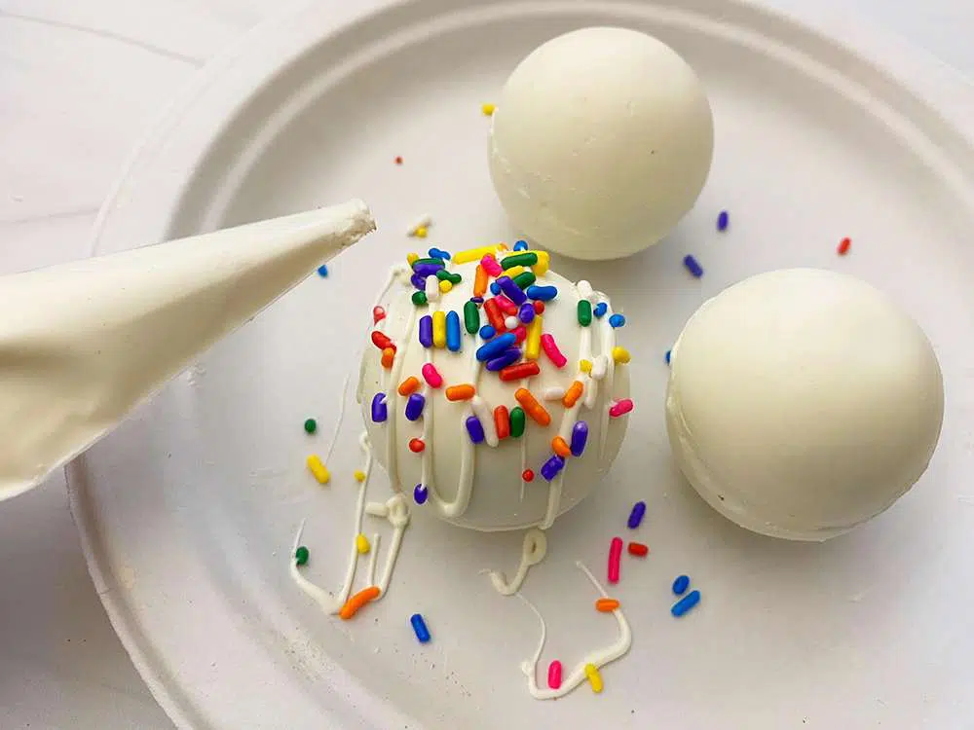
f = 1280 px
Operator: what is distance of the white chocolate sphere at (x=444, y=419) to the camera
Robot: 0.278 metres.
Operator: what is distance of the spot at (x=560, y=441) to the camera
Robot: 0.276 metres.
Operator: what is distance of the spot at (x=206, y=441) to the camera
Robot: 0.310 metres.
Operator: what is distance of the plain white chocolate ball at (x=803, y=403) to the camera
Robot: 0.277 metres.
Operator: what is distance of the spot at (x=823, y=142) to the camera
Robot: 0.366 metres.
